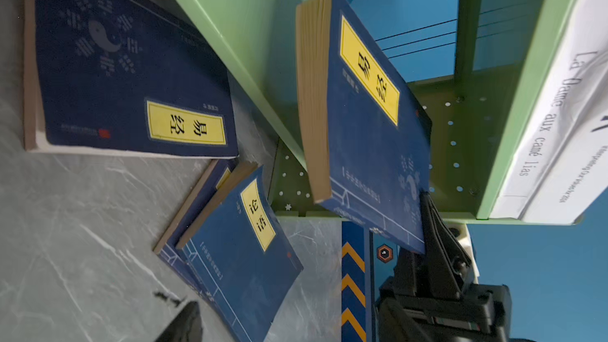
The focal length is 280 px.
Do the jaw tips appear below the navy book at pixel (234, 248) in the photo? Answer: Yes.
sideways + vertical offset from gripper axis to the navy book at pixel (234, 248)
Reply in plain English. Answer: To center the navy book at pixel (234, 248) on the tool axis, the gripper moves 62 millimeters to the left and 140 millimeters down.
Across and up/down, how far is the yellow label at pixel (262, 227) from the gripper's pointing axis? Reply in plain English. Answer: It's 36 millimeters to the left and 153 millimeters down in the gripper's frame.
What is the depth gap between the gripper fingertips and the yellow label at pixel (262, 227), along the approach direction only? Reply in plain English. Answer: Looks like 229 millimeters.
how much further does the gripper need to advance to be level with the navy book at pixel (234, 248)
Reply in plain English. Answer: 179 millimeters.
